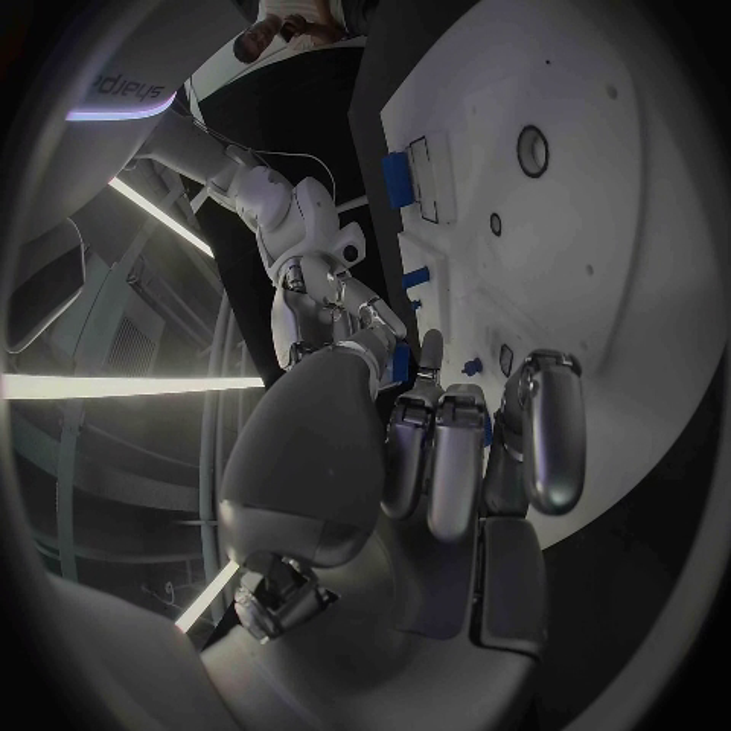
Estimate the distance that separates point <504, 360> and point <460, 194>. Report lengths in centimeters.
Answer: 12.1 centimeters
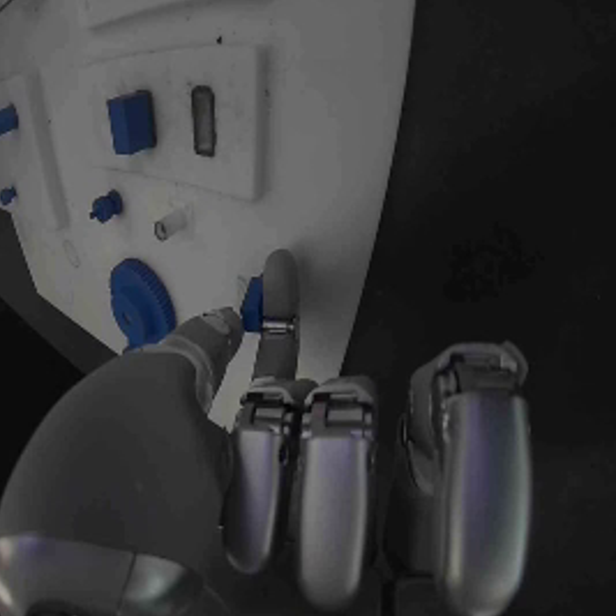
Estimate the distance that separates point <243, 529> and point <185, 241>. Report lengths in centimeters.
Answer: 13.8 centimeters
